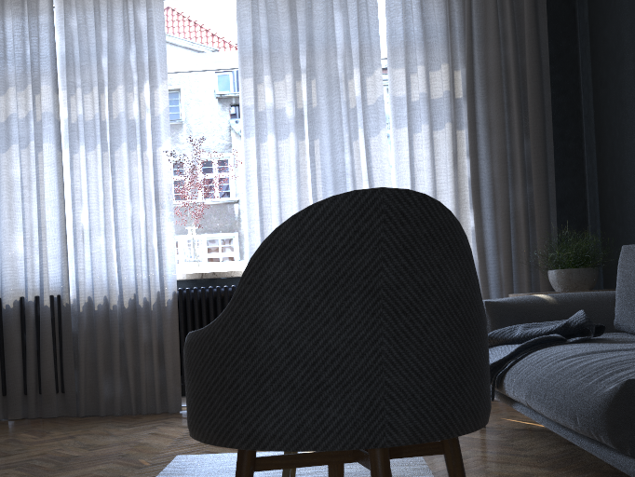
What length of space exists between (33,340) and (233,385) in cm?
377

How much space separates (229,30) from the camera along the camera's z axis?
17.8 feet

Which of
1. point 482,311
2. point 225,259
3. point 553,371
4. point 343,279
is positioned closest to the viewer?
point 343,279

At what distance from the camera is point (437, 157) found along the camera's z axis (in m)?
4.91

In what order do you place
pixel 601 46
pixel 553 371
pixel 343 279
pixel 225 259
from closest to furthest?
pixel 343 279
pixel 553 371
pixel 601 46
pixel 225 259

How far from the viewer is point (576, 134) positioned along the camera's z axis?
512 centimetres

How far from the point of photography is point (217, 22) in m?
5.43

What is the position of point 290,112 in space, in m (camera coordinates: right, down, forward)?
(-0.16, -0.75, 4.99)

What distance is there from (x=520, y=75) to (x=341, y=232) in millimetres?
3869

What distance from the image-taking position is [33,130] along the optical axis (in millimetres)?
5051

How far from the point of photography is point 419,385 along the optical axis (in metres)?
1.48

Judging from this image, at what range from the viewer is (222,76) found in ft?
17.7

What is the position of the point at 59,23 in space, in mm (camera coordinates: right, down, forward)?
(-1568, -1298, 5050)

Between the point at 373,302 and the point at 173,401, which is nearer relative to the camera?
the point at 373,302

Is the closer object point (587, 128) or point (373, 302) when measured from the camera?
point (373, 302)

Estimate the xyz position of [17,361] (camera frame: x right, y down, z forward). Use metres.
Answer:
(-1.81, 0.74, 4.89)

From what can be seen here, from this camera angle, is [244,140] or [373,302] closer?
[373,302]

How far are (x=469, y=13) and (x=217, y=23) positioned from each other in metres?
1.61

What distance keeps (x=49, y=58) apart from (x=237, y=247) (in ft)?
5.33

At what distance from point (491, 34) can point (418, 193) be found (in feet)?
12.4

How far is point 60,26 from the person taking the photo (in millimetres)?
5049

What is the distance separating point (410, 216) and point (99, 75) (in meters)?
3.93

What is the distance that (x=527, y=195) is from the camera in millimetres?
4879
